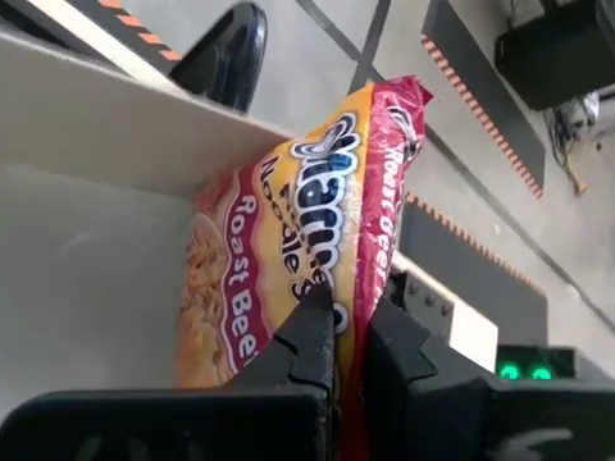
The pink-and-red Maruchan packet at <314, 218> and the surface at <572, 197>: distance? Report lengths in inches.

148.3 in.

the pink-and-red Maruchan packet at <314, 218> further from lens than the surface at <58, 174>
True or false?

False.

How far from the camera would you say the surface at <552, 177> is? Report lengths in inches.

120.0 in.

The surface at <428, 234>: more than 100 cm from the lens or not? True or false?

True.

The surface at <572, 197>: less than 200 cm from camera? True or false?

False.

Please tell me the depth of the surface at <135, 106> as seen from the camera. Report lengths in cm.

13.8 cm.

